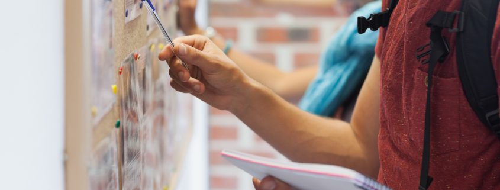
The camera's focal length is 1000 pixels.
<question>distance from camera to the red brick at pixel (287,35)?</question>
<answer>333.8 centimeters</answer>
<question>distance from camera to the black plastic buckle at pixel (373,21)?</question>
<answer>169.1 centimeters</answer>
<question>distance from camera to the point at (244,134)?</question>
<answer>343.2 centimeters</answer>
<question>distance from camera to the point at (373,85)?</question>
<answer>181.8 centimeters</answer>
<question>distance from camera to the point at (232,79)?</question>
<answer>166.8 centimeters</answer>
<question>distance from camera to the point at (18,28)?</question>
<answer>124.5 centimeters</answer>
